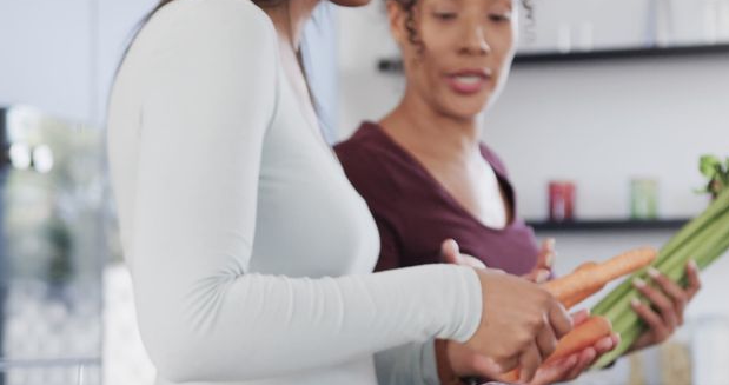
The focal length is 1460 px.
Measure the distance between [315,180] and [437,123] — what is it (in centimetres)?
93

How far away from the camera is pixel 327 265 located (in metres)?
1.38

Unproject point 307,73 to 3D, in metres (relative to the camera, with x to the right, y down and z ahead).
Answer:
(-0.06, -0.13, 1.61)

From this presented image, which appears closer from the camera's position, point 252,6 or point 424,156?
point 252,6

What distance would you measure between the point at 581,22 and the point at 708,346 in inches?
43.9

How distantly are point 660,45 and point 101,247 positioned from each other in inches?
75.2

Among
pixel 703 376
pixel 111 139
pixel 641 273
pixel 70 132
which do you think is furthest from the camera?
pixel 703 376

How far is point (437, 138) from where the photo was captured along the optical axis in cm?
226

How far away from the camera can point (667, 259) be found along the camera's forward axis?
6.92 ft

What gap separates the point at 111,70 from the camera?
3609 millimetres

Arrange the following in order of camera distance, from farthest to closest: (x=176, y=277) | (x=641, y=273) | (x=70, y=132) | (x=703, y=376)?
(x=703, y=376) > (x=70, y=132) > (x=641, y=273) > (x=176, y=277)

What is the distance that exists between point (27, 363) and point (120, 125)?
6.73 feet

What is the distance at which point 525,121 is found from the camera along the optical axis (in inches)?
186

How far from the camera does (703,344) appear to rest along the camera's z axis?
4267 millimetres

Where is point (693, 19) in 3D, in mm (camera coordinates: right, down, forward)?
(1024, -539, 4564)

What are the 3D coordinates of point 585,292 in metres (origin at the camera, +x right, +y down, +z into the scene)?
(0.28, 0.13, 1.87)

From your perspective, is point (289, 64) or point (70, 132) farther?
point (70, 132)

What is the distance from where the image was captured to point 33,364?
10.8 feet

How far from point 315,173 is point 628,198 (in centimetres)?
332

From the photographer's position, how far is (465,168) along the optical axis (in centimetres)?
227

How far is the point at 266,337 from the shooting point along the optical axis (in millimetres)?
1198

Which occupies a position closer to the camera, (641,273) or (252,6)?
(252,6)

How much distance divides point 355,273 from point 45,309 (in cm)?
207
